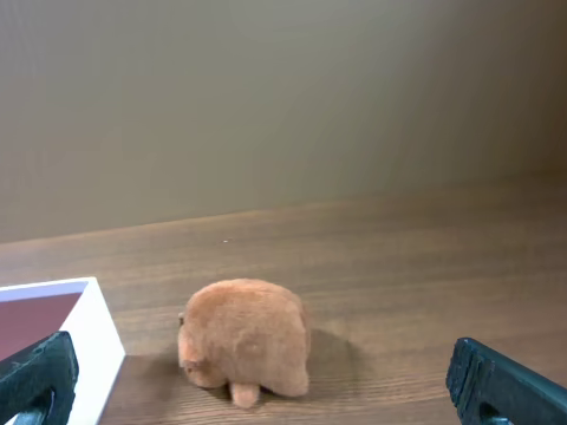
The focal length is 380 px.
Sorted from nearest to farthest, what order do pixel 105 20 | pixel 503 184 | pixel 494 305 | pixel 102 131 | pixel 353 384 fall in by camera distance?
pixel 353 384 → pixel 494 305 → pixel 105 20 → pixel 102 131 → pixel 503 184

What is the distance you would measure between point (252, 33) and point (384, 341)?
42.4 centimetres

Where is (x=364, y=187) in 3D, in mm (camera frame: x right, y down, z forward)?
(133, -42, 637)

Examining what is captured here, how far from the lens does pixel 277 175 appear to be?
24.25 inches

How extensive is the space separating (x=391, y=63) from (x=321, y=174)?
19.2 centimetres

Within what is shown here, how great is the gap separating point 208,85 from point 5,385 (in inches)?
20.86

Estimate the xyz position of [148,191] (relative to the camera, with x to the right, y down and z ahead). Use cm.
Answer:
(-21.9, -3.4, 61.2)

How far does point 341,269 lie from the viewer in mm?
453

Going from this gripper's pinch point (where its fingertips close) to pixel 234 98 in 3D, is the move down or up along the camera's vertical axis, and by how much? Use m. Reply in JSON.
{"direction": "up", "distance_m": 0.202}

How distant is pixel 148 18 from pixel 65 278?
367 mm

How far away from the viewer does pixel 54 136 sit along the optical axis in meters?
0.563

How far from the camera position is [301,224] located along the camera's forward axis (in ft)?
1.859

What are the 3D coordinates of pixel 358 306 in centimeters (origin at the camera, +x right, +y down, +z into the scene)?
(7.5, 9.5, 39.0)

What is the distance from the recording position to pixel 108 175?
0.595 m

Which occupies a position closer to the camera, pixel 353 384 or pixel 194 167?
pixel 353 384

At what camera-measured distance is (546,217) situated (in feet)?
1.672

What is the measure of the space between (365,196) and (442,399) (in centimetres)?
38.5

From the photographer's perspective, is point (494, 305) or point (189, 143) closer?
point (494, 305)

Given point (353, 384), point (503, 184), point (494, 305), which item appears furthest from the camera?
point (503, 184)

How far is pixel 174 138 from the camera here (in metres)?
0.579

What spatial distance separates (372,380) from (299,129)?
1.265 ft

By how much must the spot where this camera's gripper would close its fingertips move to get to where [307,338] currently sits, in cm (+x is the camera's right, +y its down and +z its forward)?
(2.2, 6.2, 19.9)

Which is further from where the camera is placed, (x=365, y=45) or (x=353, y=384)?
(x=365, y=45)

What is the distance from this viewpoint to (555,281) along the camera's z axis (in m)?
0.393

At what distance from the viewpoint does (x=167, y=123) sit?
567 millimetres

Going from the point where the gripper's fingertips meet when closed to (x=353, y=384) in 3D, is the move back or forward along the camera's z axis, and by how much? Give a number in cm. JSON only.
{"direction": "forward", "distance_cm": 21.2}

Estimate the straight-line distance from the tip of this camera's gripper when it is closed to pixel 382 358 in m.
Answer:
0.264
